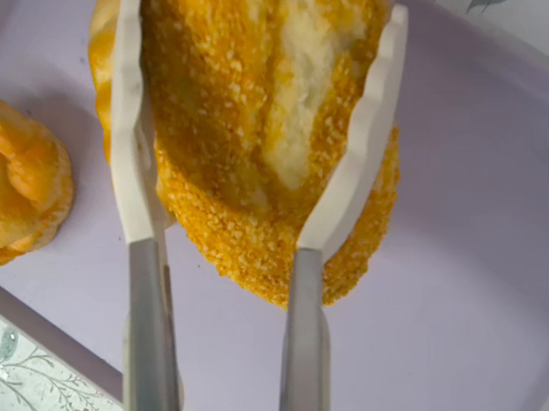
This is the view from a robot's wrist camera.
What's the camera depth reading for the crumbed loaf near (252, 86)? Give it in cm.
12.5 cm

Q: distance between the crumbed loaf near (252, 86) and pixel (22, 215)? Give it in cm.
15.6 cm

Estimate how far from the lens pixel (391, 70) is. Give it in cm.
12.3 cm

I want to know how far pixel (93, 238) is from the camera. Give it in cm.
24.1 cm

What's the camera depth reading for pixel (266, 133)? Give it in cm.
12.8 cm

